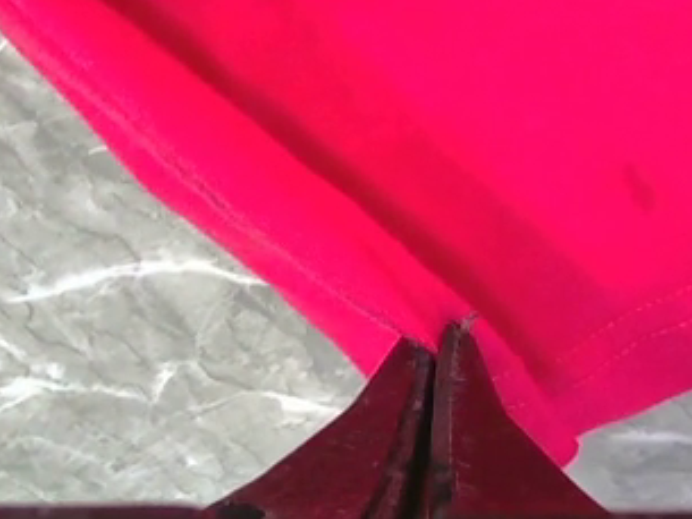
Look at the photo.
Question: More than 10 cm between the camera and the point at column 1, row 218? Yes or no?
Answer: yes

Question: what's the real distance the point at column 225, row 483 to the point at column 420, row 146
In cm, please. Digits only.
Answer: 9.6

Question: What's the camera's distance to the point at column 225, row 483? In cm, please. Digits only.
Answer: 21.3

Question: How far from the camera would you say the point at column 674, row 366 is? In cm, please. Digits only.
Answer: 17.4

Question: Can you tell how far the point at column 366, row 329 is from the camera? In cm, please. Digits only.
Answer: 18.2

